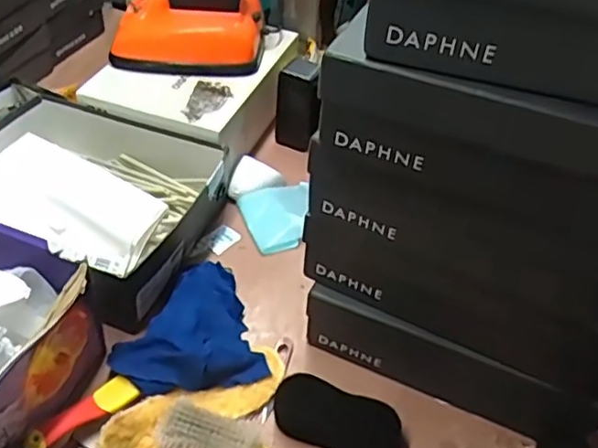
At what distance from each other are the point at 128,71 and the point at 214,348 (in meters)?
0.434

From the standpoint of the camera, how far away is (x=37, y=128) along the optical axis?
34.15 inches

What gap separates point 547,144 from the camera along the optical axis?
0.438 m

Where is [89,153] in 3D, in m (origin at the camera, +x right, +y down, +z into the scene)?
(-0.297, -0.101, 0.893)

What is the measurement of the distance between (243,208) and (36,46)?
0.474 metres

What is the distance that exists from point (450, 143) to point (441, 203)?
0.064m

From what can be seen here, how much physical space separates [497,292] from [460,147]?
0.497 feet

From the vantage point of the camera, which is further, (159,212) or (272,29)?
(272,29)

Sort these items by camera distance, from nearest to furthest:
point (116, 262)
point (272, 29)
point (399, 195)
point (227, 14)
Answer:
point (399, 195), point (116, 262), point (227, 14), point (272, 29)

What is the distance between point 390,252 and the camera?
587 mm

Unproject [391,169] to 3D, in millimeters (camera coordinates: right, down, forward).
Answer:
(73, -43, 511)

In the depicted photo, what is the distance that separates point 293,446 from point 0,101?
0.684 metres

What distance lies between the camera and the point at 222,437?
0.605m

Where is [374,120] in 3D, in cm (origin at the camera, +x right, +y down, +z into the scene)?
(5.5, -7.7, 47.8)

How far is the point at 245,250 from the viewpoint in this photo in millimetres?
818

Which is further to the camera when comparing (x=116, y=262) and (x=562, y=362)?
(x=116, y=262)

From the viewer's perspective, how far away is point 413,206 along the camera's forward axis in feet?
1.737

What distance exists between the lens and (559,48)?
407 millimetres

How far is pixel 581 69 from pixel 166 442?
0.474 m

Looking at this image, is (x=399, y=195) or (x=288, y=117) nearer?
(x=399, y=195)

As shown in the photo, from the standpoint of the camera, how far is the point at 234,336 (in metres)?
0.713

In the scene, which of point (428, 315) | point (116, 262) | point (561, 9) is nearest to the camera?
point (561, 9)

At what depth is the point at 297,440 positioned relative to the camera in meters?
0.649
